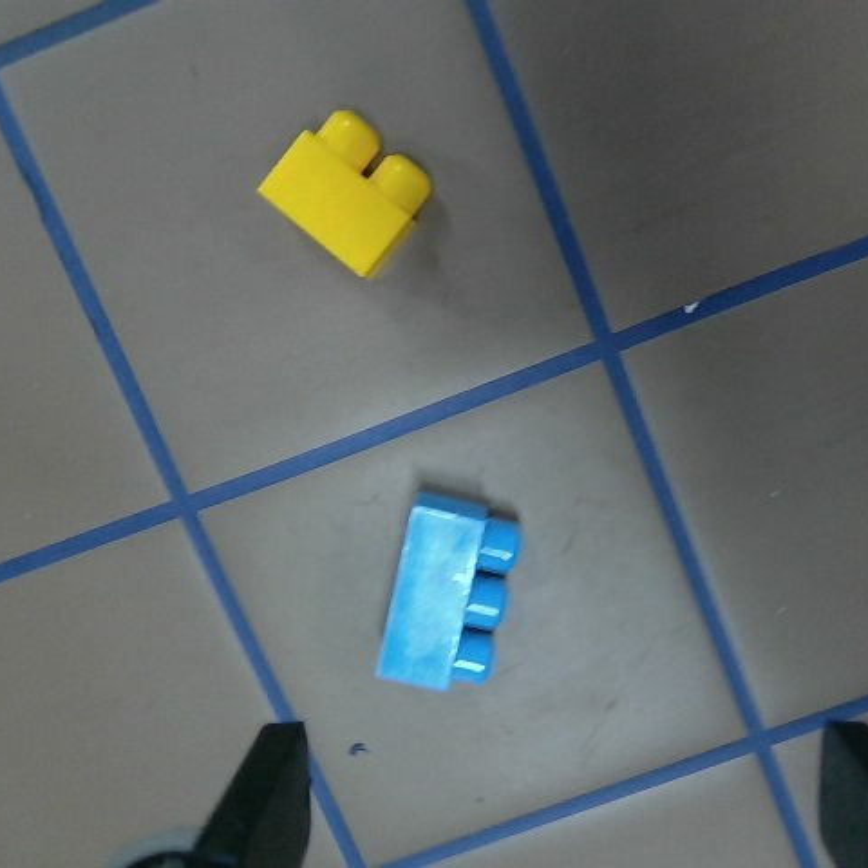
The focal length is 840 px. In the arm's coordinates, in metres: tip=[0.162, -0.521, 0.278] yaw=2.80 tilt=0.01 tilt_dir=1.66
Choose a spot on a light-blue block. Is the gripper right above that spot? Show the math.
Light-blue block: at (449, 601)
Where the gripper would land: (529, 480)
Gap right in the image ≈ -0.042 m
Gap up in the image ≈ -0.055 m
Image right, in the arm's axes = (cos(yaw), sin(yaw)) = (cos(2.80), sin(2.80)) = (-0.942, 0.335)
Image up, in the arm's axes = (-sin(yaw), cos(yaw)) = (-0.335, -0.942)
Move = gap right × image right + gap up × image up = -0.042 × (-0.942, 0.335) + (-0.055) × (-0.335, -0.942) = (0.058, 0.038) m
Goal = tip + move = (0.162, -0.521) + (0.058, 0.038) = (0.220, -0.483) m
Distance to move = √(0.058² + 0.038²) = 0.069 m
Lined up (within 0.02 m)? 0.069 ≥ 0.02, so no
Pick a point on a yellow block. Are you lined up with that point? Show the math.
Yellow block: at (357, 216)
Where the gripper would land: (529, 480)
Gap right in the image ≈ -0.079 m
Gap up in the image ≈ 0.134 m
Image right, in the arm's axes = (cos(yaw), sin(yaw)) = (cos(2.80), sin(2.80)) = (-0.942, 0.335)
Image up, in the arm's axes = (-sin(yaw), cos(yaw)) = (-0.335, -0.942)
Move = gap right × image right + gap up × image up = -0.079 × (-0.942, 0.335) + 0.134 × (-0.335, -0.942) = (0.030, -0.153) m
Goal = tip + move = (0.162, -0.521) + (0.030, -0.153) = (0.192, -0.674) m
Distance to move = √(0.030² + (-0.153)²) = 0.156 m
Lined up (within 0.02 m)? 0.156 ≥ 0.02, so no
